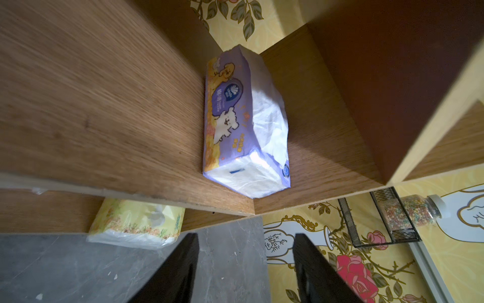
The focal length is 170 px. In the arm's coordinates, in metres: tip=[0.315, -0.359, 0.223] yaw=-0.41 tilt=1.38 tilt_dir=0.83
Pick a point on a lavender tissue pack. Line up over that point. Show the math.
Lavender tissue pack: at (246, 160)
Where the gripper would land: (68, 273)
Offset right in the picture: about 0.001 m
Offset up in the picture: about 0.054 m
Picture right, in the arm's axes = (cos(yaw), sin(yaw)) = (cos(-0.41), sin(-0.41)) = (0.917, -0.399)
Picture up, in the arm's axes = (-sin(yaw), cos(yaw)) = (0.399, 0.917)
Move = offset right * picture right + offset up * picture up = 0.001 * (0.917, -0.399) + 0.054 * (0.399, 0.917) = (0.022, 0.049) m
New position = tip + move = (0.315, -0.359) + (0.022, 0.049) = (0.337, -0.310) m
Length of the move = sqrt(0.022^2 + 0.049^2) = 0.054 m
Lined up to begin with (within 0.02 m)? 0.054 >= 0.02, so no
